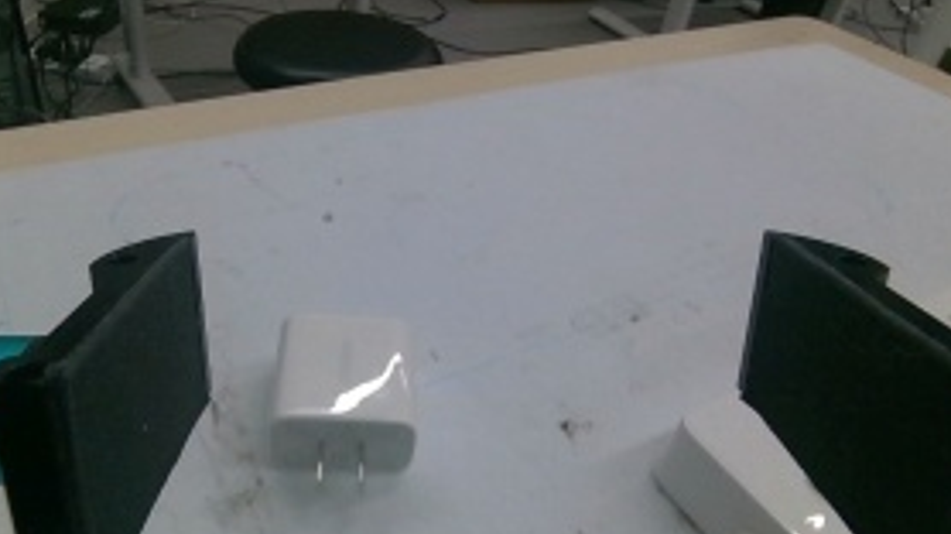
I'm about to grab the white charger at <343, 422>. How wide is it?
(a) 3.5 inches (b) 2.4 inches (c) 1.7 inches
c
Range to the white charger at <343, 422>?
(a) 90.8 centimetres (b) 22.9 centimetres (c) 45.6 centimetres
b
